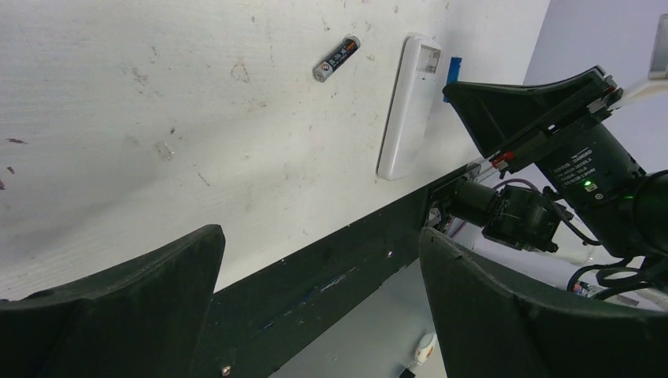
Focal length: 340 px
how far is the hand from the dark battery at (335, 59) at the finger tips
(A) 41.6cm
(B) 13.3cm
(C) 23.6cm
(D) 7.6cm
B
